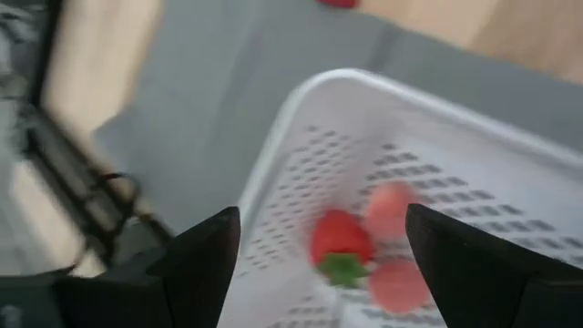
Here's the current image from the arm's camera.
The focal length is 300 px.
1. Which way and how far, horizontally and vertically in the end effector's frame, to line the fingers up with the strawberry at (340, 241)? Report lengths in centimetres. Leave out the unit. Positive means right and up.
(1.6, -4.5)
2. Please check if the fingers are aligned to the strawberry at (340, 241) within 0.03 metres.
no
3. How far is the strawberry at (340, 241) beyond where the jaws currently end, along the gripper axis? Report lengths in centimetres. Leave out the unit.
5.1
